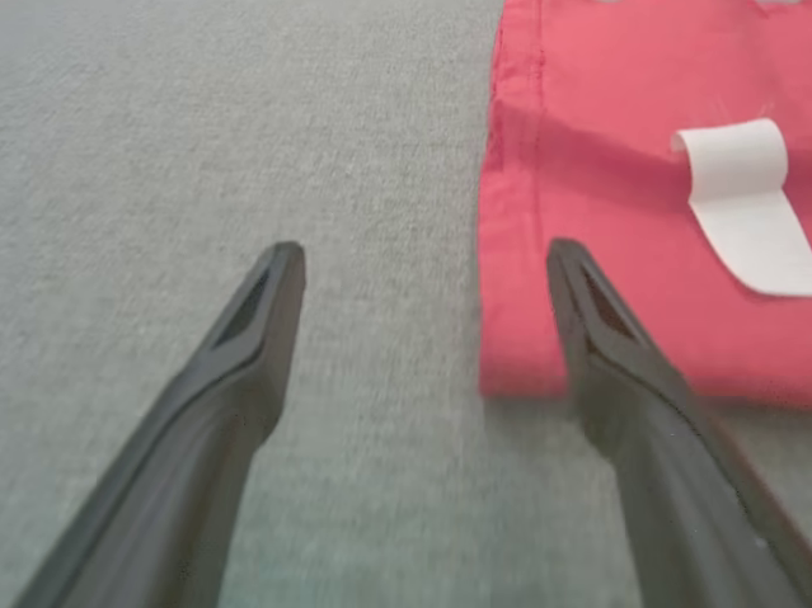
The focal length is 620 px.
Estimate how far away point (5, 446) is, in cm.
13.7
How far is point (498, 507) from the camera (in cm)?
12.6
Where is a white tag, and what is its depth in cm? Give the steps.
Position in the image: (741, 206)
Edge pixels: (719, 127), (783, 296)
Size in the image = √((783 - 719)² + (296 - 127)²) = 181 px
Real size ≈ 5.2 cm
Distance from the camera = focal length × real size / size in the image = 620 × 5.2 / 181 = 17.8 cm
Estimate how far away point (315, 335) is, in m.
0.16
